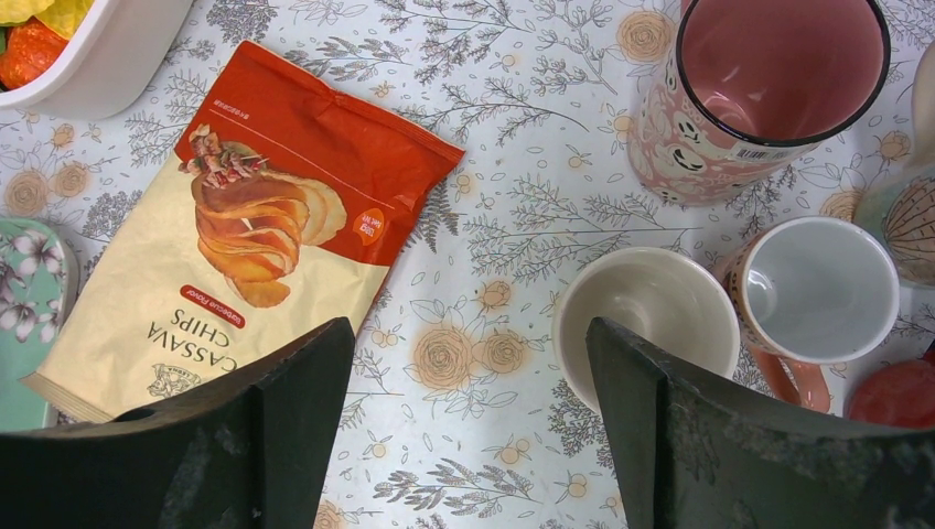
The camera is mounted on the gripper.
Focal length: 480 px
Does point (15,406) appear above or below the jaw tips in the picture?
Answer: Point (15,406) appears below the jaw tips in the picture.
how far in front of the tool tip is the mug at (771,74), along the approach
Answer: Something like 17.3 centimetres.
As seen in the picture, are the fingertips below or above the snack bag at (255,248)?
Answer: The fingertips appear below the snack bag at (255,248) in the picture.
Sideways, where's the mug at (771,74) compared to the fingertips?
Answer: It comes to 16.9 centimetres to the right.
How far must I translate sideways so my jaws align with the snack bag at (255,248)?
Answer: From here, 14.6 centimetres to the left.
